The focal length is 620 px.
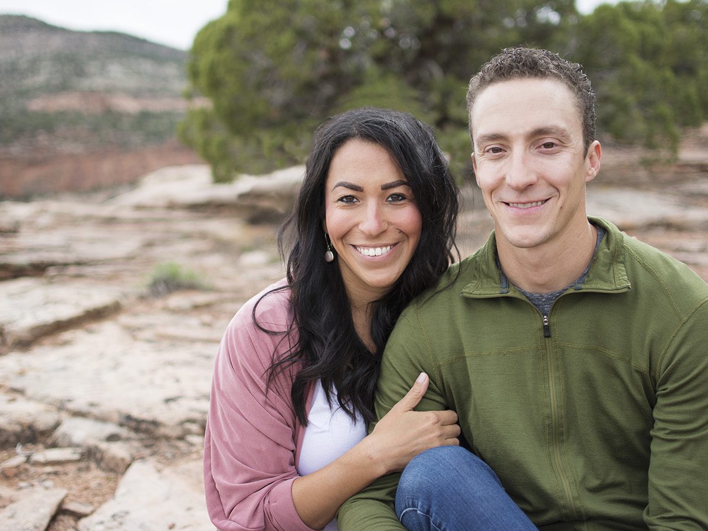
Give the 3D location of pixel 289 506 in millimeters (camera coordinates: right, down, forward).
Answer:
(-195, 725, 1859)

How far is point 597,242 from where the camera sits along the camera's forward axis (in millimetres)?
1878

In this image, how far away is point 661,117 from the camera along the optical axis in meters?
9.31

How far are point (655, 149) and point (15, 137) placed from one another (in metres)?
21.8

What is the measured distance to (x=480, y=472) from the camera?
1.74 meters

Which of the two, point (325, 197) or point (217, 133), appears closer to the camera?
point (325, 197)

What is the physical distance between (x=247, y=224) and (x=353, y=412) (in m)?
8.16

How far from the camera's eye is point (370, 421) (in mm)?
2061

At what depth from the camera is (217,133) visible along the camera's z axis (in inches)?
380

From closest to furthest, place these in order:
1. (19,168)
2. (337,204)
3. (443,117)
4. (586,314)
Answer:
1. (586,314)
2. (337,204)
3. (443,117)
4. (19,168)

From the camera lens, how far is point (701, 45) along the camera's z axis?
1133 centimetres

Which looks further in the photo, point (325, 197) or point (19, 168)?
point (19, 168)

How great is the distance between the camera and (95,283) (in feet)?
23.1

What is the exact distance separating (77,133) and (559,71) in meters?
25.8

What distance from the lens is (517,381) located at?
1818 mm

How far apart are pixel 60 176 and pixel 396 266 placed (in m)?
22.8

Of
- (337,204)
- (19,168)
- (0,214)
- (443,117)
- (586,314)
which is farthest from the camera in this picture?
(19,168)

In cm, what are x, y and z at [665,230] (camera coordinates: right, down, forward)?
(361, -40, 717)

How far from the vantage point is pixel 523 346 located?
5.95 feet

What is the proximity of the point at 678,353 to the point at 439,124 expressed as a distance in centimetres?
769

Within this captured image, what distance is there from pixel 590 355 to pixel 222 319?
4.17m

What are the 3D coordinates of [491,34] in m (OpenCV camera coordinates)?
(1.88, -3.17, 8.48)

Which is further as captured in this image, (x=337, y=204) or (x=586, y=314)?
(x=337, y=204)
